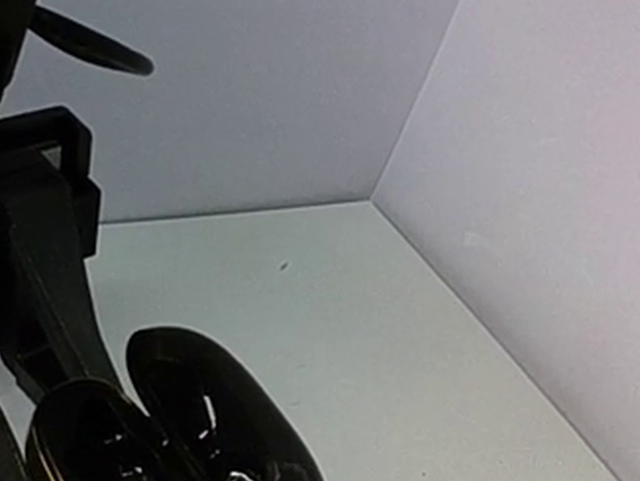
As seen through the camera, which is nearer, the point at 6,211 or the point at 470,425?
the point at 6,211

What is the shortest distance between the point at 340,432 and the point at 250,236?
0.259m

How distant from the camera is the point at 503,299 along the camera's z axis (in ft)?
2.501

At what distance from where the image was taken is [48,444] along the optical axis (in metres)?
0.116

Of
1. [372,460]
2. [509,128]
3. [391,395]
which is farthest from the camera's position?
[509,128]

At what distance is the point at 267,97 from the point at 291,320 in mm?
227

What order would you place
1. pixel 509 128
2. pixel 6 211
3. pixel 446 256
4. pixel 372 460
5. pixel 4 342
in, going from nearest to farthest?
pixel 6 211 < pixel 4 342 < pixel 372 460 < pixel 509 128 < pixel 446 256

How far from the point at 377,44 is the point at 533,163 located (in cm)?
21.4

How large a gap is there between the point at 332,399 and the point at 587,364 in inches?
11.31

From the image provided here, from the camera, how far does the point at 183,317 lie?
60.4 cm

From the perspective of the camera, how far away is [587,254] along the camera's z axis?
0.669m

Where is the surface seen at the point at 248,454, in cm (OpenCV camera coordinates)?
(-1.2, 3.9, 11.9)

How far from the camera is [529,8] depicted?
2.226 ft

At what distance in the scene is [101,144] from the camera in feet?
1.962

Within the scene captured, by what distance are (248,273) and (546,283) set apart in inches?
12.72

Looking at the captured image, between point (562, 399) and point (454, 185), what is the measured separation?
0.281m

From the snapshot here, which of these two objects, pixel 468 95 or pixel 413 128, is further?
pixel 413 128

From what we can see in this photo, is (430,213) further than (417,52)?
Yes

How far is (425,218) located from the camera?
84.4 centimetres

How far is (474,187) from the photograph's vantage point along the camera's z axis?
30.60 inches

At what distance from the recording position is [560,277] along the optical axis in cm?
69.8

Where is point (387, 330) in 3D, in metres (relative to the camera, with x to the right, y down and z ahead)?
(0.071, 0.094, 0.698)

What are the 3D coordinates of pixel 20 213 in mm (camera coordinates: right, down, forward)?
(-72, -6, 151)
